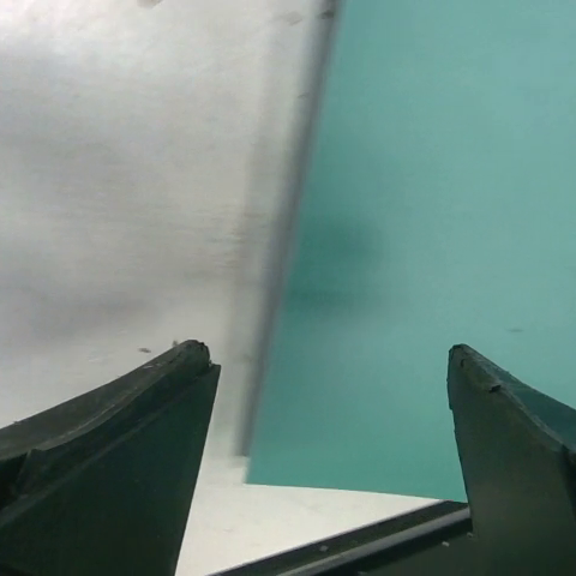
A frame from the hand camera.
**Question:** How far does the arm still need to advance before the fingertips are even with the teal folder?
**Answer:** 8.9 centimetres

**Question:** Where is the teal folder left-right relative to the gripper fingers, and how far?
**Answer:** Right by 7.7 centimetres

